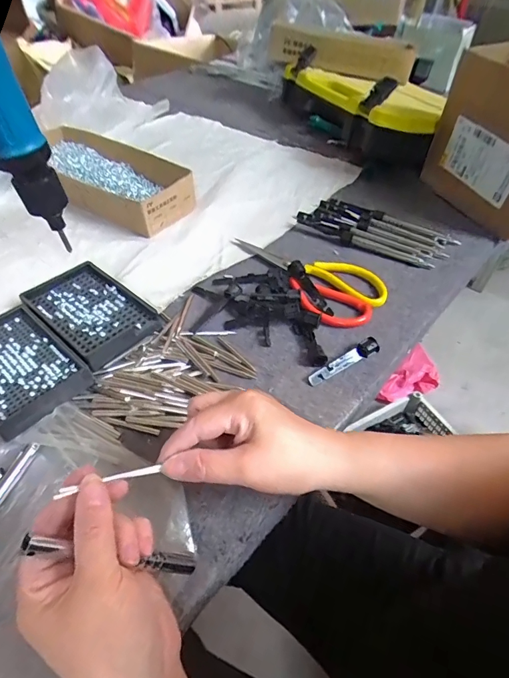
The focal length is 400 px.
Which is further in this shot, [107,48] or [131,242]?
[107,48]

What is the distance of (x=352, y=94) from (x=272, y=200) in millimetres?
252

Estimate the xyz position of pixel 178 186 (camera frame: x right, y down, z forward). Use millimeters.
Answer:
(-107, -214, 562)

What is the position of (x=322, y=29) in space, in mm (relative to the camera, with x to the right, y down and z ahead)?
(167, -758, 977)

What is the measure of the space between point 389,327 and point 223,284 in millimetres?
204

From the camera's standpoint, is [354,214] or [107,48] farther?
[107,48]

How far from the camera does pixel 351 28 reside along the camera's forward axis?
0.89 metres

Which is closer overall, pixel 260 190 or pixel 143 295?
pixel 143 295

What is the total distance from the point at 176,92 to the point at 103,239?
2.240 feet

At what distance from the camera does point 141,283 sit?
49.4 cm

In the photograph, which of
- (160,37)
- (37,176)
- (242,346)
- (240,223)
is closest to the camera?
(37,176)

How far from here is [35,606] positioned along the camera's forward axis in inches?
8.01

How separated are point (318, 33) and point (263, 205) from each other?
71.2 centimetres

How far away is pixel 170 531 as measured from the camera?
299 millimetres

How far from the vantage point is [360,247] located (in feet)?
1.80

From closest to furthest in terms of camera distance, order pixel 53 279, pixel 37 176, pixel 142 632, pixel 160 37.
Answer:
1. pixel 142 632
2. pixel 37 176
3. pixel 53 279
4. pixel 160 37

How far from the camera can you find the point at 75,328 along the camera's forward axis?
1.386ft

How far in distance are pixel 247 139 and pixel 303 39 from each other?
0.814 feet

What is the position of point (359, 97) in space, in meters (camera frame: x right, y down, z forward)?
(0.175, -0.402, 0.666)

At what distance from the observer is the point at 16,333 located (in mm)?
419

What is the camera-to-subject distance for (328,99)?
715 mm

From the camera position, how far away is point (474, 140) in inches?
21.28

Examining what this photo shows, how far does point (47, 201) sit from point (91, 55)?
0.73 m
